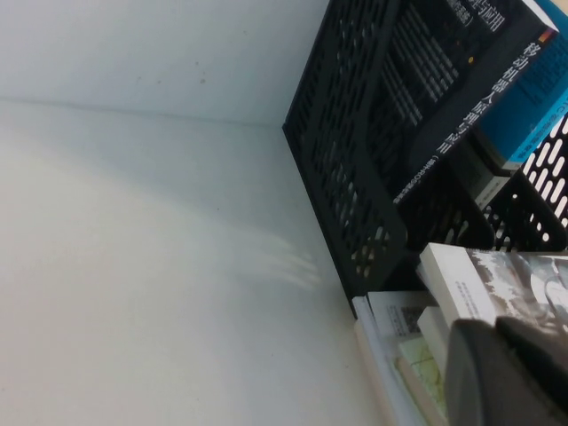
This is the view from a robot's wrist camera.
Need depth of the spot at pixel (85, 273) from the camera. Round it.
Roughly 0.41 m.
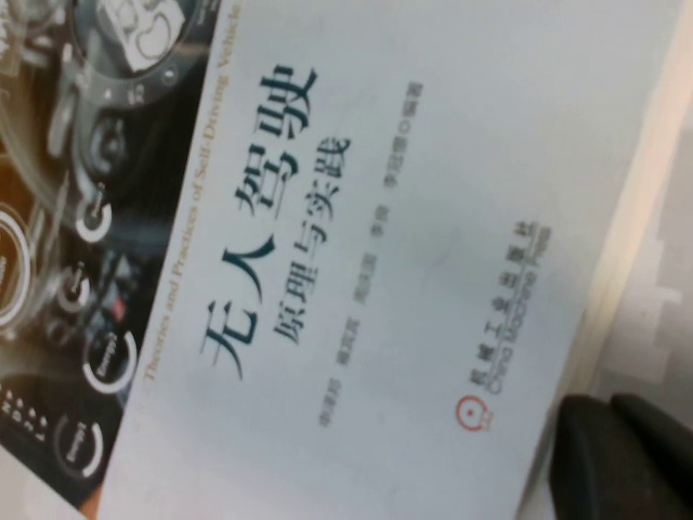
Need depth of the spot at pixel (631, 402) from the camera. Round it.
Roughly 0.11 m.
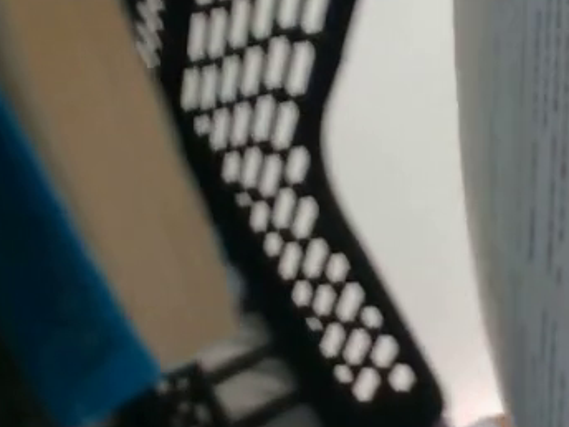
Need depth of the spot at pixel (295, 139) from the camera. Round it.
Roughly 0.42 m.
